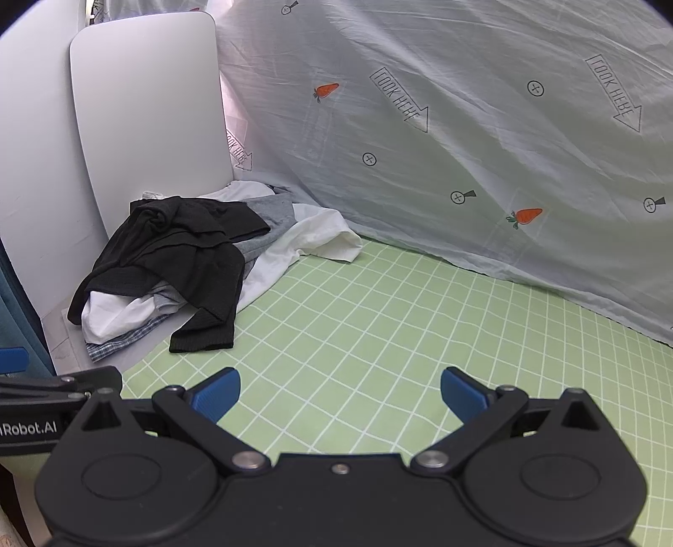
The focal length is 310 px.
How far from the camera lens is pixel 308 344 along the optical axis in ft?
1.396

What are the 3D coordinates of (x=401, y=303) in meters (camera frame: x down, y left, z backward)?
(0.017, -0.093, -0.492)

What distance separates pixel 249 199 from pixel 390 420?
50.8 cm

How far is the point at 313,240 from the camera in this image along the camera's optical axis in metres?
0.584

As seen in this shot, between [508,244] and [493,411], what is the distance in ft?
1.847

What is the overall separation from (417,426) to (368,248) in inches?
15.11

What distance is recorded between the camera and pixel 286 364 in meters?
0.399

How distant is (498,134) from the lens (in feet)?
1.442

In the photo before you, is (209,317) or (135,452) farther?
(209,317)

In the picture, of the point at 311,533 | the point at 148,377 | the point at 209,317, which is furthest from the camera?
the point at 209,317

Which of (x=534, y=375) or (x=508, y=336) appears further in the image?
(x=508, y=336)

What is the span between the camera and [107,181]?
48.9 centimetres

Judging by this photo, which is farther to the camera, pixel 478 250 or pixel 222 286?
pixel 478 250

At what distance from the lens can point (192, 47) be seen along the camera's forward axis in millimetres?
511

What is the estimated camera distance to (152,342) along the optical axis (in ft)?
1.374

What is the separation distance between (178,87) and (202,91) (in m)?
0.069

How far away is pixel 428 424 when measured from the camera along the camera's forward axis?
326mm

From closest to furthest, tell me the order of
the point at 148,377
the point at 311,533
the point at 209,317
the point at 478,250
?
the point at 311,533 < the point at 148,377 < the point at 209,317 < the point at 478,250

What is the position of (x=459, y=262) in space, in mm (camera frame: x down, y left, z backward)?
(-59, -226, -581)

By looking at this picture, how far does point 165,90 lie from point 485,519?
809 mm

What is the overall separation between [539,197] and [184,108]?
0.777m

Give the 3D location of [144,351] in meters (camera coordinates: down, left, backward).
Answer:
(0.090, 0.304, -0.403)

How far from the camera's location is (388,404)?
0.350 m
